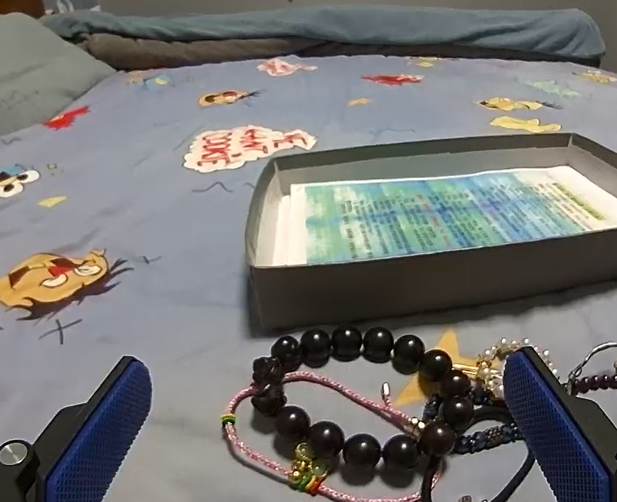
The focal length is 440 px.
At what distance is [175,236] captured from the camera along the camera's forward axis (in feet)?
1.051

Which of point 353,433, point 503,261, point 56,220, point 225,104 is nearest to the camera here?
point 353,433

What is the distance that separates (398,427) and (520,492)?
2.32 inches

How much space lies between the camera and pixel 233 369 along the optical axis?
0.199m

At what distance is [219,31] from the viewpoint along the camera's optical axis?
3.761ft

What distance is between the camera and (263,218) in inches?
11.86

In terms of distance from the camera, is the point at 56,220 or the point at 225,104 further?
the point at 225,104

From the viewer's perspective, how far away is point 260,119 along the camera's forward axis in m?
0.598

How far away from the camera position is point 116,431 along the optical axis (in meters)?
0.088

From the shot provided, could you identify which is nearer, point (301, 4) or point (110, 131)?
point (110, 131)

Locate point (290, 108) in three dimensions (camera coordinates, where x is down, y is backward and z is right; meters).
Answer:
(-0.217, -0.648, -0.029)

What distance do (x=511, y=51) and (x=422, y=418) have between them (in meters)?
1.283

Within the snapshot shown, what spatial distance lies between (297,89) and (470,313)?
2.147 feet

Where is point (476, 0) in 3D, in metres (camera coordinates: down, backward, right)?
(-1.401, -2.051, 0.932)

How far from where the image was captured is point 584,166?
34.8 cm

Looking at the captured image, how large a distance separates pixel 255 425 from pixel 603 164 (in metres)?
0.350

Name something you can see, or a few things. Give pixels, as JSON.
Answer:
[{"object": "black bead bracelet", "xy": [365, 400]}, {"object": "pink cord bracelet", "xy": [329, 478]}]

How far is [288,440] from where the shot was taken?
0.164 metres
